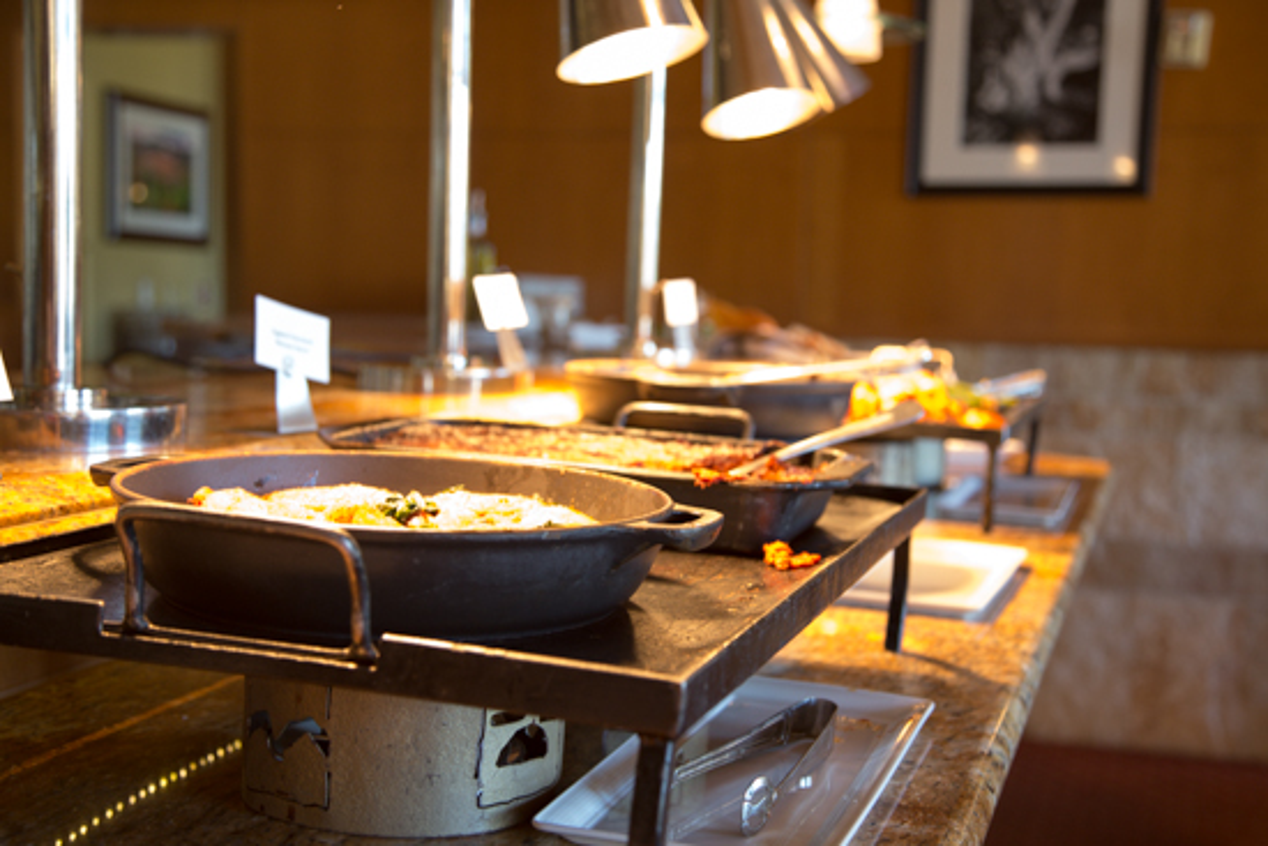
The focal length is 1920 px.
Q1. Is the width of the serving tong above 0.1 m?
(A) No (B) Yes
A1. (A) No

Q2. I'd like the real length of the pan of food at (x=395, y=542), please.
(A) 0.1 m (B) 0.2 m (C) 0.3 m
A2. (C) 0.3 m

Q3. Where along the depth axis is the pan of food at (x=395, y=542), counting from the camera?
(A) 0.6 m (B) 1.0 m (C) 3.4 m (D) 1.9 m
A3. (B) 1.0 m

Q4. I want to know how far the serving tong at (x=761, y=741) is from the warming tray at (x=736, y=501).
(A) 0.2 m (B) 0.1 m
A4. (A) 0.2 m

